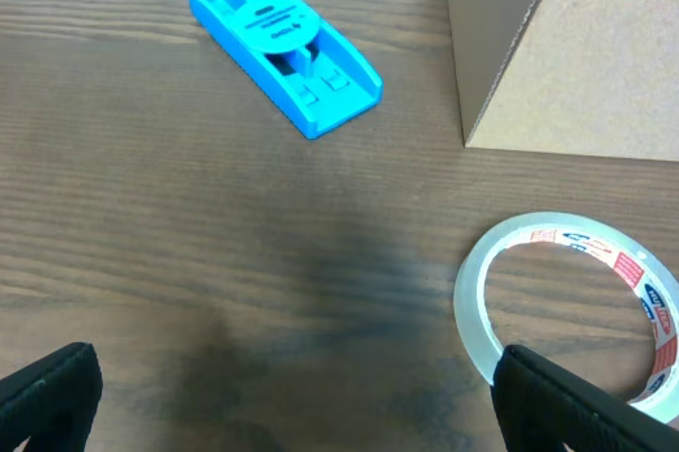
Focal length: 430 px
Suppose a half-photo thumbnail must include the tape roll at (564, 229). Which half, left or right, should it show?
right
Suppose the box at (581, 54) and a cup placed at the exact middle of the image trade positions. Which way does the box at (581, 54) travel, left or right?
left
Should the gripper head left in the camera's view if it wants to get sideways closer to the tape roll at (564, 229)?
no
